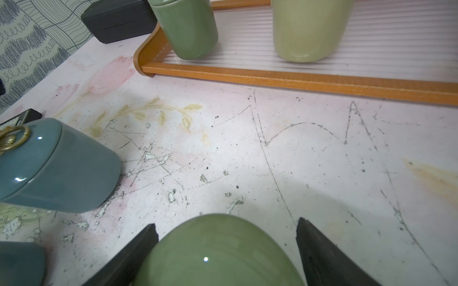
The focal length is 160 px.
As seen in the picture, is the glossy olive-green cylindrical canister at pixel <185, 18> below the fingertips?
no
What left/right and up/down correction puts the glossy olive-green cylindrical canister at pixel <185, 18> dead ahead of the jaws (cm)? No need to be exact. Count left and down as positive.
[5, -12]
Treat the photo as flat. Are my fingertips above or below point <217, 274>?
above
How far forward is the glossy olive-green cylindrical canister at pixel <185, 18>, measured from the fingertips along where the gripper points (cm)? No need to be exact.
17
